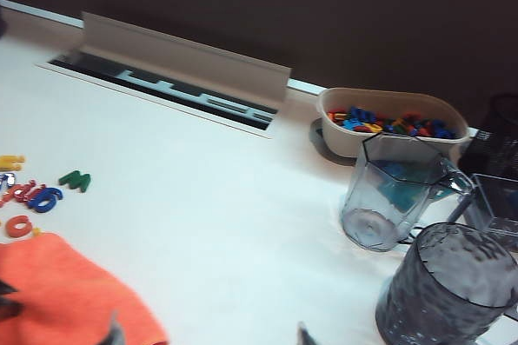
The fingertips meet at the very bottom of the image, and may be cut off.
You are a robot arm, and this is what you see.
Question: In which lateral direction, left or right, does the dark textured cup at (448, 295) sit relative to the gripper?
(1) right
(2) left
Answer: 1

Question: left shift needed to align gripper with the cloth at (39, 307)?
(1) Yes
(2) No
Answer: 1

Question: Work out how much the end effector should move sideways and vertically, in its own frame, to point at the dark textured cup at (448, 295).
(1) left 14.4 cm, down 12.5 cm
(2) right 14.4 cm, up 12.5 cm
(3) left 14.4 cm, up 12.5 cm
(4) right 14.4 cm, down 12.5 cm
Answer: 4

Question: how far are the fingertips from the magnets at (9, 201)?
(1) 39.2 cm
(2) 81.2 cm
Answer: 1

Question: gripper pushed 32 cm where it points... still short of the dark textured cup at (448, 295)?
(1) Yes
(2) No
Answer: 2

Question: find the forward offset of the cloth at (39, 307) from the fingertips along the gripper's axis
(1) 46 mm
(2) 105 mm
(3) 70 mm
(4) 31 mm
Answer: 2

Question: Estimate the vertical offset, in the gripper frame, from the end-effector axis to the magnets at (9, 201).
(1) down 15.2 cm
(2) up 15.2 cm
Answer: 1

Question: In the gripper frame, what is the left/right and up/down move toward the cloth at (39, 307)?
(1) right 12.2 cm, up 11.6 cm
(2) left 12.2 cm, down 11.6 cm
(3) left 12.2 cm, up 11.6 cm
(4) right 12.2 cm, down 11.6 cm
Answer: 2

